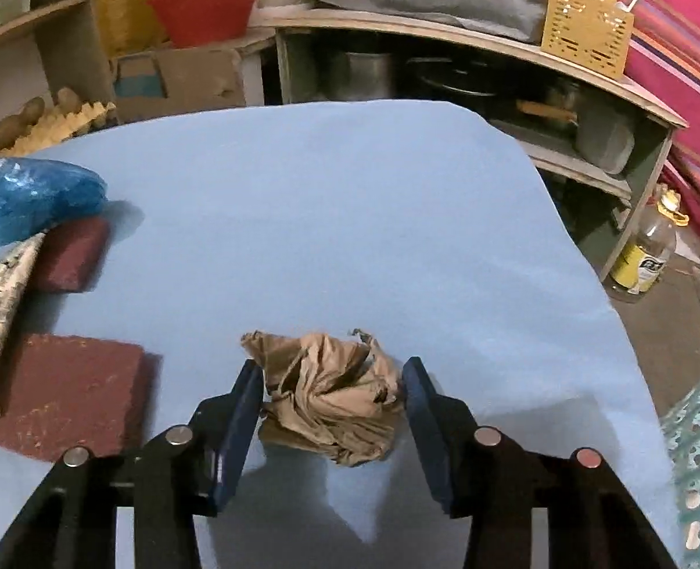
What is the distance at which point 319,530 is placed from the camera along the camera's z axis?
3.93 inches

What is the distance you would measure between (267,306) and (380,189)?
111mm

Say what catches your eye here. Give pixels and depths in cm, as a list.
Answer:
- bag (27,201): 14.2 cm

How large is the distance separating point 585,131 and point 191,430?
2.601 feet

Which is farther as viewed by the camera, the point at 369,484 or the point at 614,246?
the point at 614,246

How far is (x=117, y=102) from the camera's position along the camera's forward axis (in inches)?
22.60

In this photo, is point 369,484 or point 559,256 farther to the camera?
point 559,256

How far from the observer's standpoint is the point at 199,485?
0.062 metres

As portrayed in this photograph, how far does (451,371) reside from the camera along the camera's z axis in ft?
0.464

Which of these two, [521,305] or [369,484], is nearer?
[369,484]

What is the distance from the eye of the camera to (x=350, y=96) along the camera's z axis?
672 millimetres

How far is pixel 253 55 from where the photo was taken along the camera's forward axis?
50.6 centimetres

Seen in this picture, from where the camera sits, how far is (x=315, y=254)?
185mm

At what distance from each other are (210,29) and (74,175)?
542mm

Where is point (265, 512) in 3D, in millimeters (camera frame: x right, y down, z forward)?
(-28, 79, 103)

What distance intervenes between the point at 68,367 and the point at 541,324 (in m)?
0.220

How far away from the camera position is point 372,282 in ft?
0.567

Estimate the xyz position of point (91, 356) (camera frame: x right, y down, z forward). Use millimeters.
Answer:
(-112, 32, 124)
